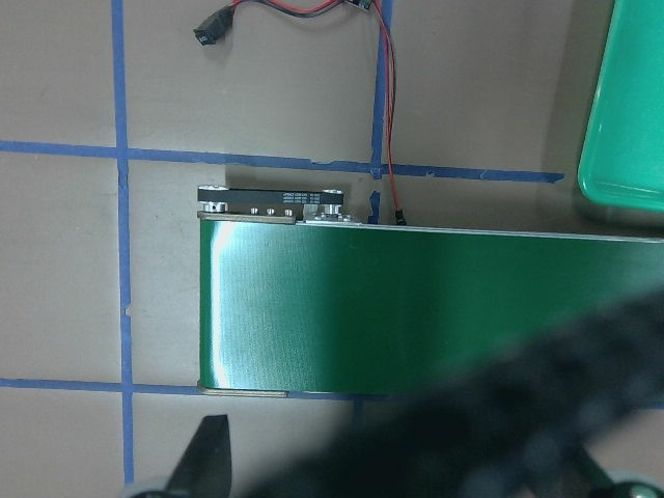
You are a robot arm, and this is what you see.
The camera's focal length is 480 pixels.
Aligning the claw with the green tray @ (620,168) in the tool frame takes 10.6in to the right and 4.1in up.
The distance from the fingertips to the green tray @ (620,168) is 17.1in.
